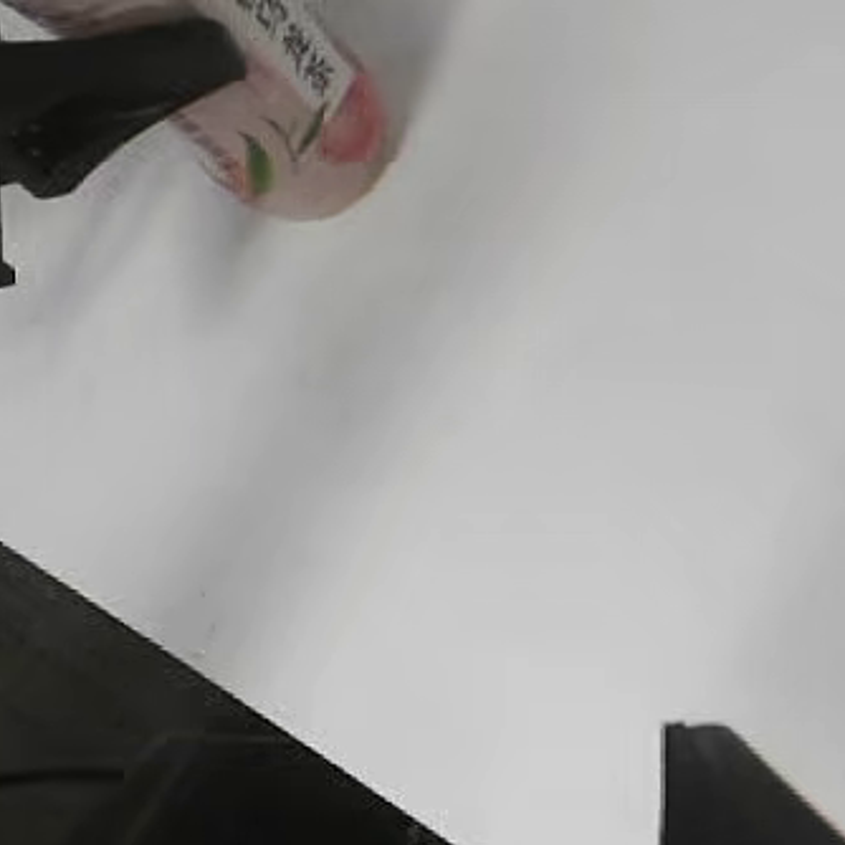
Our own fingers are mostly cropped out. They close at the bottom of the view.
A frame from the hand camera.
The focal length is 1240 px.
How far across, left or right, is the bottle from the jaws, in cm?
Best guess: 4.2 cm left.
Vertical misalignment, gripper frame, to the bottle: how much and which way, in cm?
The bottle is 3.3 cm up.
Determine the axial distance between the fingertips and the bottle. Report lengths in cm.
31.1 cm ahead.
